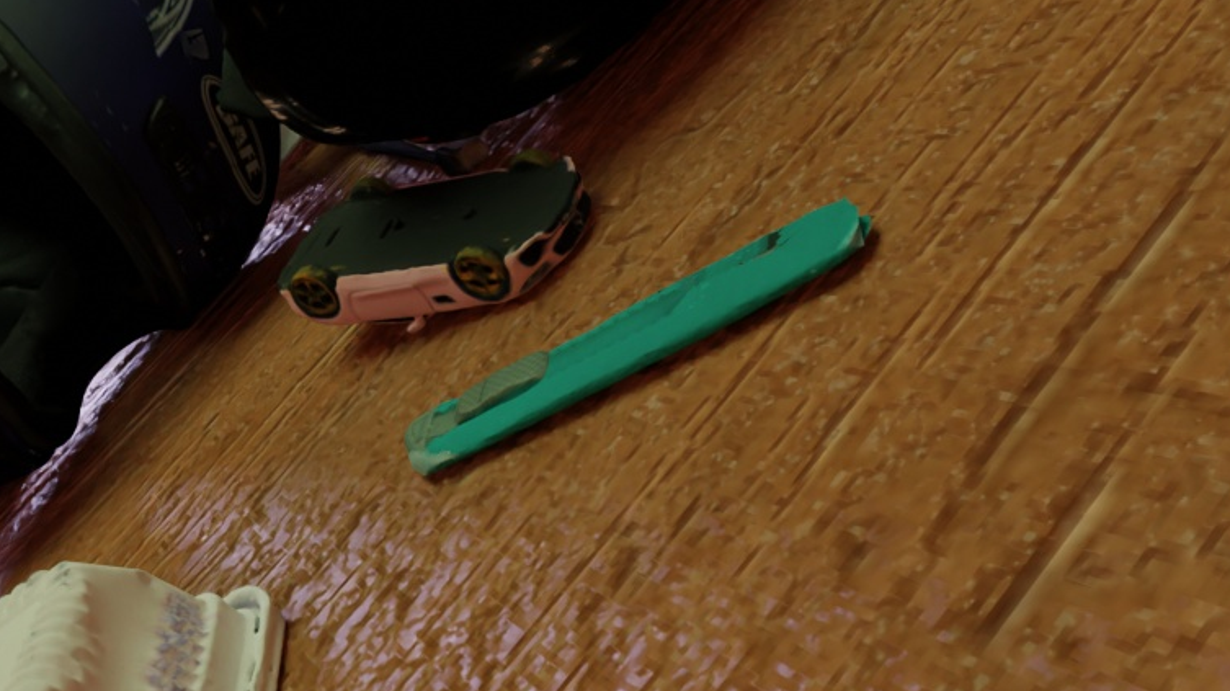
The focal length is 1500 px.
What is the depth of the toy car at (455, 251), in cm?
50.1
